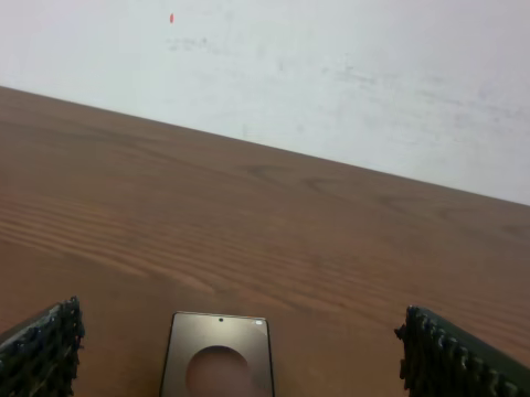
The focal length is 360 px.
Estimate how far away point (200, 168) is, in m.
0.505
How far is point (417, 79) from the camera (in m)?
0.542
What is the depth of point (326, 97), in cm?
56.4
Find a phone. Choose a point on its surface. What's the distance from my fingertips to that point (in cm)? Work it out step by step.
Where the fingertips would meet: at (246, 325), depth: about 9.5 cm
Phone: at (219, 351), depth: about 27.2 cm
Forward = object depth - fingertip depth = 27.2 - 9.5 = 17.7 cm
Right of the fingertips: about -2.2 cm
Down from the fingertips: about 8.2 cm
Distance = sqrt(forward^2 + right^2 + down^2) = sqrt(17.7^2 + (-2.2)^2 + 8.2^2) = 19.6 cm
